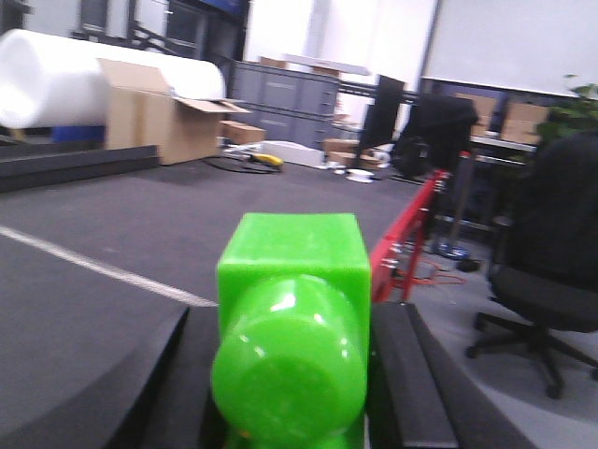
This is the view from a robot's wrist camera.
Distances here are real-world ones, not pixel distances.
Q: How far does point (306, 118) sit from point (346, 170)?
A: Approximately 0.51 meters.
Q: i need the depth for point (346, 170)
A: Approximately 2.22 meters.
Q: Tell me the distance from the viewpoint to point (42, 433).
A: Approximately 0.07 meters.
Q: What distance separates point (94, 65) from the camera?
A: Approximately 1.76 meters.
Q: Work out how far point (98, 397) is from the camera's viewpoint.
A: Approximately 0.08 meters.
